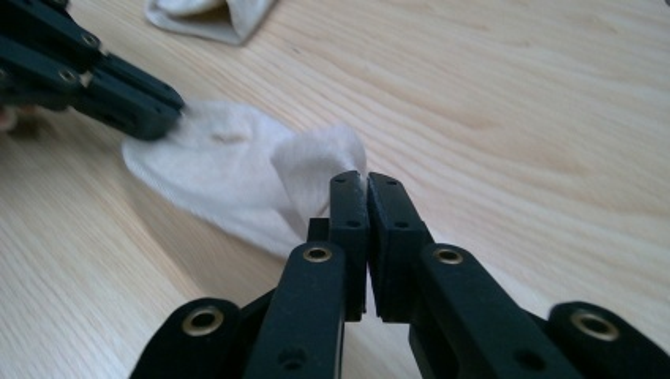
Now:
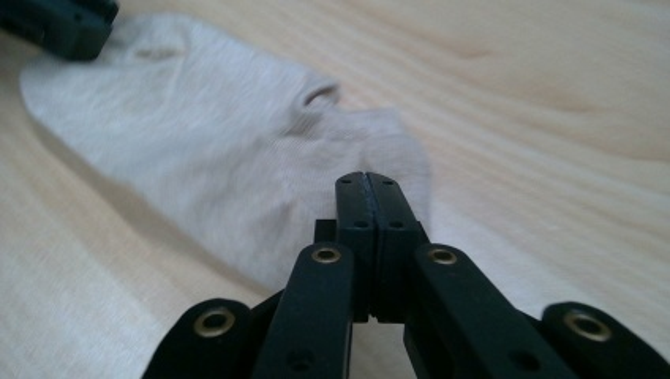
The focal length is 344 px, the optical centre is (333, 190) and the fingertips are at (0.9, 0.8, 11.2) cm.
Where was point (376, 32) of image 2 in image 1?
[399, 108]
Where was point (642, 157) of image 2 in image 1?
[628, 210]
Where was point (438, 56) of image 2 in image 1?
[452, 127]
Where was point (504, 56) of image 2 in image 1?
[507, 127]
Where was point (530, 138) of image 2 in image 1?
[533, 195]
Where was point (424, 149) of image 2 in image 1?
[445, 203]
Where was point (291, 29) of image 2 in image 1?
[329, 106]
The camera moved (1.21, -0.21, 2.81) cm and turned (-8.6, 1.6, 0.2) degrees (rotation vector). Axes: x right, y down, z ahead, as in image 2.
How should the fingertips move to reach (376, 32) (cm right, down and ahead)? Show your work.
Same point in image 1: (399, 108)
Lens distortion: small
With the camera's turn undone = (399, 108) rotated by (8.6, -1.6, -0.2) degrees = (392, 51)
Disparity in y = 51 - 32 = 19 px
Pixels from centre = 51 - 190 = -139 px
Depth = (focal length * move down - pixels from centre * move ahead) / disparity = (344 * (-0.21) - (-139) * 2.81) / 19 = (-72.24 - (-390.59)) / 19 = 318.35 / 19 = 16.8 cm
Right of the camera = (x - centre x) * depth / focal length = (376 - 333) * 16.8 / 344 = 2.1 cm
Down from the camera = (y - centre y) * depth / focal length = (32 - 190) * 16.8 / 344 = -7.7 cm
Offset = (right, down, depth) - fingertips = (2.1, -7.7, 16.8) - (0.9, 0.8, 11.2) = (1.2, -8.5, 5.6) cm
Between the fingers? no
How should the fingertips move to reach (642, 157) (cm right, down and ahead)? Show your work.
Same point in image 1: (628, 210)
Lens distortion: small
With the camera's turn undone = (628, 210) rotated by (8.6, -1.6, -0.2) degrees = (612, 157)
Disparity in x = 612 - 642 = -30 px
Pixels from centre = 612 - 333 = 279 px
Depth = (focal length * move right - pixels from centre * move ahead) / disparity = (344 * 1.21 - 279 * 2.81) / (-30) = (416.24 - 783.99) / (-30) = -367.75 / (-30) = 12.3 cm
Right of the camera ~ 11.2 cm
Down from the camera ~ -1.2 cm
Offset = (right, down, depth) - fingertips = (11.2, -1.2, 12.3) - (0.9, 0.8, 11.2) = (10.3, -2.0, 1.1) cm
Between the fingers? no
